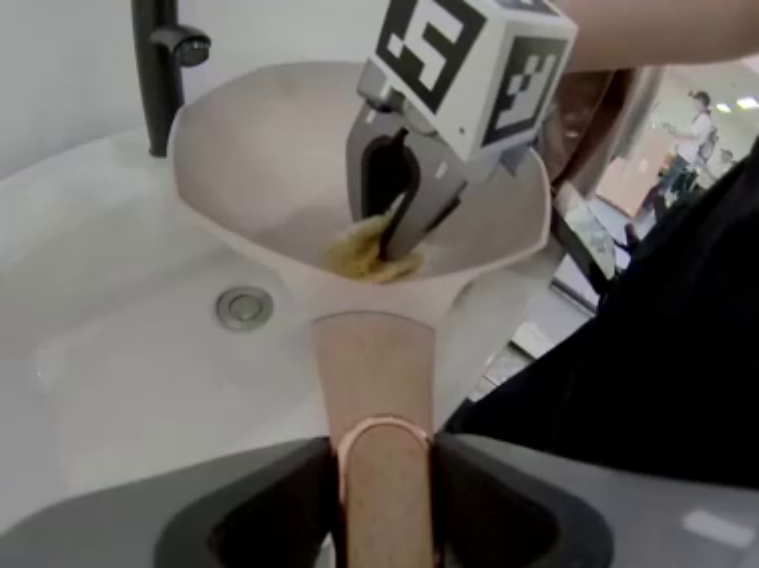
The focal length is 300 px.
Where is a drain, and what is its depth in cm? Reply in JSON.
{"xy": [241, 306], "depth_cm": 27.8}
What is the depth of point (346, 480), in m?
0.085
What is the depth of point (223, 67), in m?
0.312
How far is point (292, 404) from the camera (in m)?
0.234
